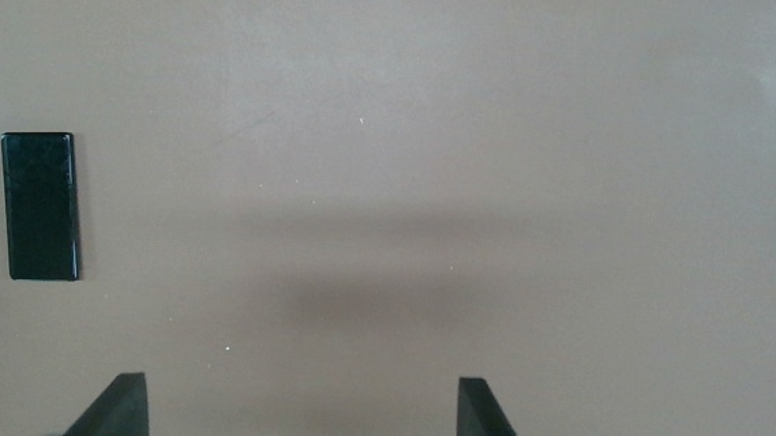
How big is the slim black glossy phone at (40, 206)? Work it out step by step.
True size ≈ 15.7 cm
Edge pixels: (36, 132), (45, 279)
Apparent size = √((45 - 36)² + (279 - 132)²) = 147 px
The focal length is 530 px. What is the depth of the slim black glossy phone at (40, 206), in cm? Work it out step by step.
Distance from the camera = focal length × true size / apparent size = 530 × 15.7 / 147 = 56.6 cm
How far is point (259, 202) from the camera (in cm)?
55.4
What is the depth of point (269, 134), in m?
0.546
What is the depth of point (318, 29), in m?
0.532
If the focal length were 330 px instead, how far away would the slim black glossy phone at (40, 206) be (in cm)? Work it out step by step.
Distance from the camera = focal length × true size / apparent size = 330 × 15.7 / 147 = 35.2 cm
